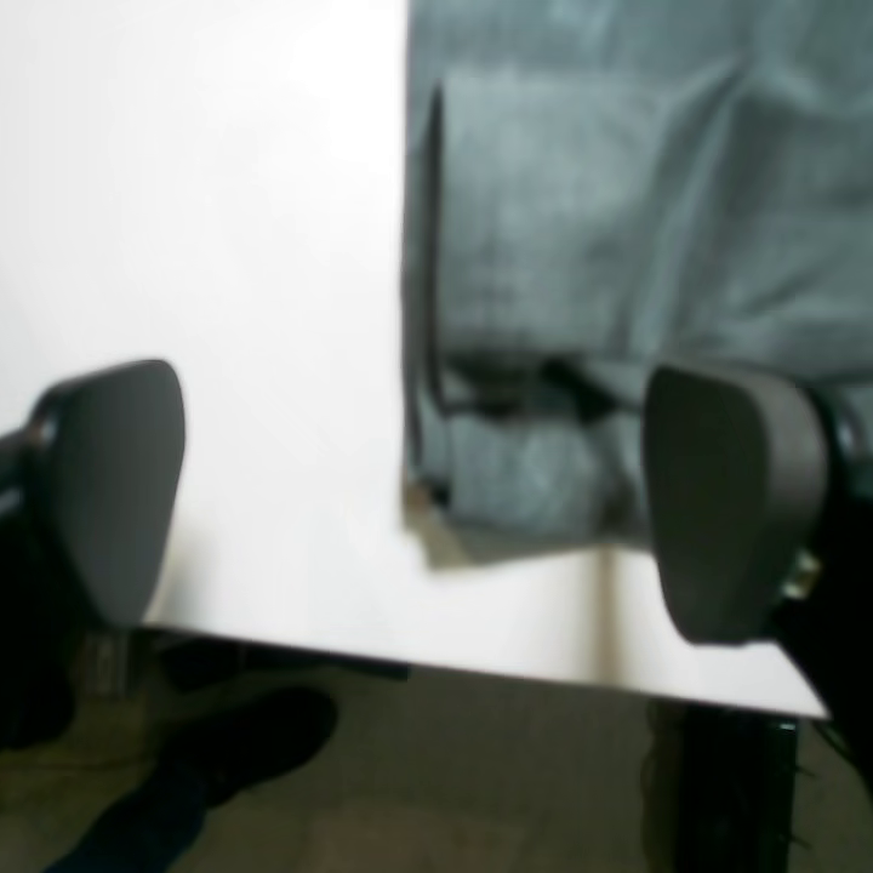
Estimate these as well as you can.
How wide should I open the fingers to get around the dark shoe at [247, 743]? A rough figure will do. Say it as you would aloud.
ten centimetres
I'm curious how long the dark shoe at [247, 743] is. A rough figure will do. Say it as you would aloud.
twenty centimetres
